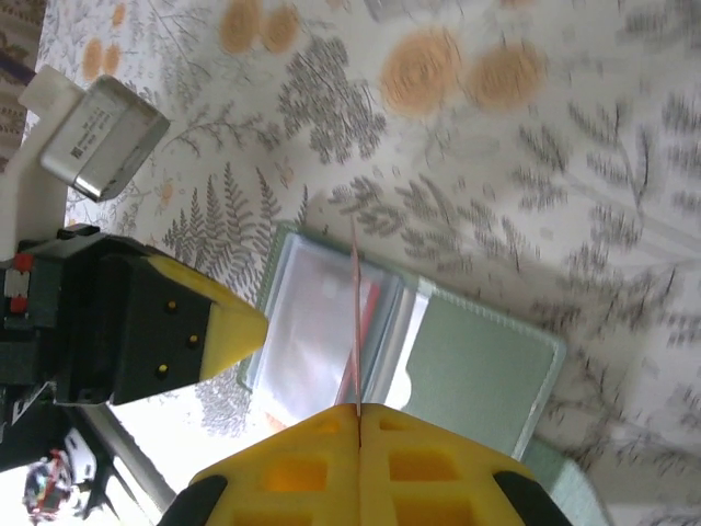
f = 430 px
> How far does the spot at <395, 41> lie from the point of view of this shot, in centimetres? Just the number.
21.0
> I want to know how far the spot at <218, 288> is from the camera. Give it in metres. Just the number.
0.214
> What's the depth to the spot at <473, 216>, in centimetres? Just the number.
18.5
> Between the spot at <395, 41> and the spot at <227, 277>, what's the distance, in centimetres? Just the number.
17.2
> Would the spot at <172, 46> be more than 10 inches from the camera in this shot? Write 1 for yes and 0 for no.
1
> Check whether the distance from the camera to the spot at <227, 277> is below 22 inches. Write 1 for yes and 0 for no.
1
